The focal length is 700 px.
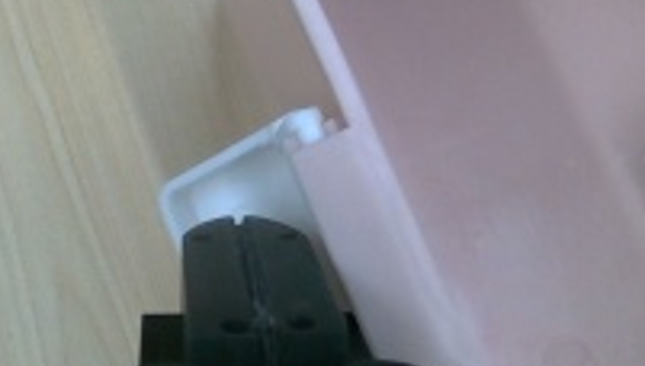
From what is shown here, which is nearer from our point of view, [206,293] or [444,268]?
[206,293]

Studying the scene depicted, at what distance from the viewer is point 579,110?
22.5cm

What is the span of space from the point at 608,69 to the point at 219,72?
0.374 feet

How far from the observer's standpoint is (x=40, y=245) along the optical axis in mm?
210

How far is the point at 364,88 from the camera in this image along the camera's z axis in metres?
0.220

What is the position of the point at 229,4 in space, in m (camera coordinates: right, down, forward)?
(-0.029, -0.053, 0.213)

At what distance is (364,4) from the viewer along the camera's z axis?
223 millimetres

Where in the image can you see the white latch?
(239, 178)

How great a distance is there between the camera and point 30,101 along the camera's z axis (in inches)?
8.51

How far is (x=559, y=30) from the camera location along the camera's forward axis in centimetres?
22.7

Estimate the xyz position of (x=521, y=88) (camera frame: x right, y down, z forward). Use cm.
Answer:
(5.7, -2.7, 22.4)

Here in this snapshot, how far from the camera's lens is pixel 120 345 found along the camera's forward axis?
20.7 centimetres

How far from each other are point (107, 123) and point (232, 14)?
0.170ft

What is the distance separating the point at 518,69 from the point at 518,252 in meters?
0.054

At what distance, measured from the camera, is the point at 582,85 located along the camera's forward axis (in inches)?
8.88

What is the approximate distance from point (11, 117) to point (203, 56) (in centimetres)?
6.6

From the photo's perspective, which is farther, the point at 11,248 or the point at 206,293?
the point at 11,248

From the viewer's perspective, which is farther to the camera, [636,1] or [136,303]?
[636,1]
